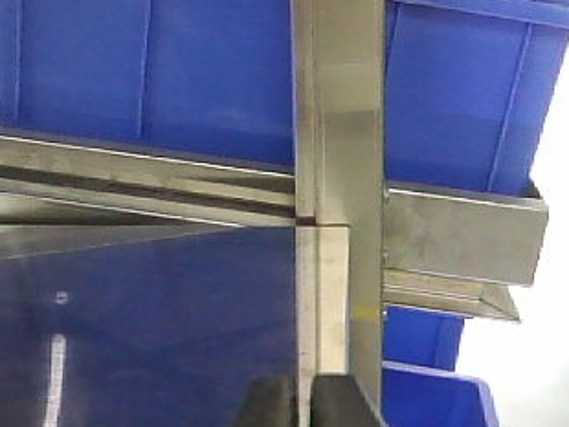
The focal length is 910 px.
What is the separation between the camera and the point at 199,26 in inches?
27.70

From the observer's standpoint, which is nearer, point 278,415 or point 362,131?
point 278,415

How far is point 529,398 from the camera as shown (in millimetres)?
1898

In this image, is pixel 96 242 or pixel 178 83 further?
pixel 178 83

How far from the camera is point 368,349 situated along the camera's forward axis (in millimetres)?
683

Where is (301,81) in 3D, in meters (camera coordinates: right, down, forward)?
(0.012, -0.090, 0.620)

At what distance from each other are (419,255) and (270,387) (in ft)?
1.966

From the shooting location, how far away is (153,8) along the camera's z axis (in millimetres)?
702

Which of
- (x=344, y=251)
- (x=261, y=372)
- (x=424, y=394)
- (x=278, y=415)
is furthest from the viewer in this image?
(x=424, y=394)

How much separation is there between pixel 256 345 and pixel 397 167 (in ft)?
0.937

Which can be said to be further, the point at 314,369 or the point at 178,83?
the point at 178,83

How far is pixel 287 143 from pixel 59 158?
0.587 feet

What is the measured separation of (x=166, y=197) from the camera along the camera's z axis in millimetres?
704

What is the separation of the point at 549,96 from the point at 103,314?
15.17 inches

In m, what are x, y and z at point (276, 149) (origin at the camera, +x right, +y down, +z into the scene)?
(-0.007, -0.052, 0.738)

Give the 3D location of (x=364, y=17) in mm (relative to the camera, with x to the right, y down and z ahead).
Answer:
(52, -129, 593)

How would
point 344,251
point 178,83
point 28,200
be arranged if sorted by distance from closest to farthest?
point 344,251 < point 28,200 < point 178,83

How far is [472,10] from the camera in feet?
2.180

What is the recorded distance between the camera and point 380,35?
59.6 centimetres

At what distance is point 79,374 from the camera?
468mm

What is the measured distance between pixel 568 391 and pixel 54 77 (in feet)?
4.948

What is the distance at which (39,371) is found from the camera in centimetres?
47.2

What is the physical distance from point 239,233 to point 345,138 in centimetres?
10.1
